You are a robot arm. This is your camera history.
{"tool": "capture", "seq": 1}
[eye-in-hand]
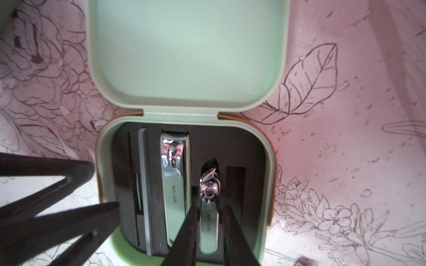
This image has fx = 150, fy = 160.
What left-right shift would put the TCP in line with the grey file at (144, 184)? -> 4.4 cm to the left, roughly.
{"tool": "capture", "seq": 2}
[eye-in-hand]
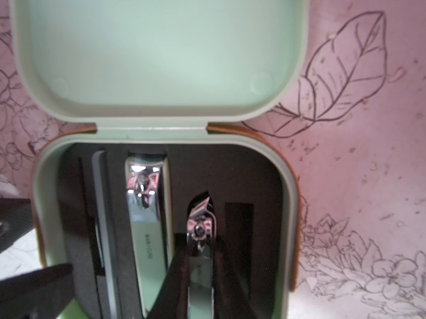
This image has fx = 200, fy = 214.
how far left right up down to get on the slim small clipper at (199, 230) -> Translate 0.1 cm to the left and 2.0 cm up.
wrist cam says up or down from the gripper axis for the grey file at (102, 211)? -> Direction: up.
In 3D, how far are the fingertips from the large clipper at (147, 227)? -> About 3.1 cm from the large clipper at (147, 227).
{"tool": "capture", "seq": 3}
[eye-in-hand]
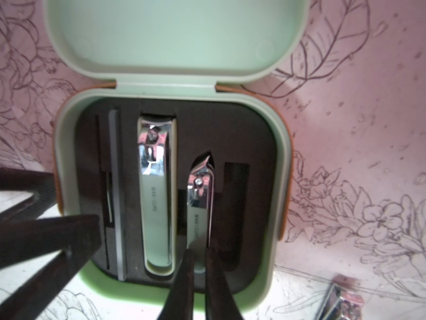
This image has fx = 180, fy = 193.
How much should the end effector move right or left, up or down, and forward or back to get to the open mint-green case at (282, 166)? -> Move 3.5 cm to the right, 5.0 cm up and 0.4 cm forward.
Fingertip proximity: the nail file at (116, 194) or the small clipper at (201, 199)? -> The nearer one: the small clipper.
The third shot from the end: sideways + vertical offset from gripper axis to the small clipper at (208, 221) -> Slide 0.1 cm to the left and 1.1 cm down.
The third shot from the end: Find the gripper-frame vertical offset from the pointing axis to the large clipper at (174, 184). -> Go 1.5 cm up.
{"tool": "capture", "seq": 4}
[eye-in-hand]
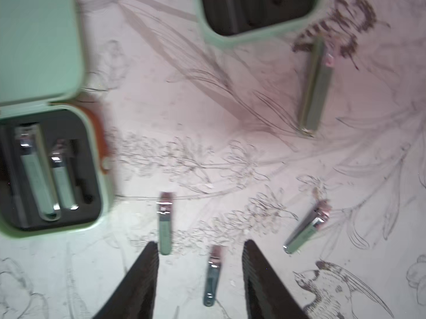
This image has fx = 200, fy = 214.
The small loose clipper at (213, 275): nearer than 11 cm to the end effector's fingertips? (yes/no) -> No.
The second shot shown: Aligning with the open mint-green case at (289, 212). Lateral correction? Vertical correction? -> About 3.4 cm to the right and 3.1 cm up.
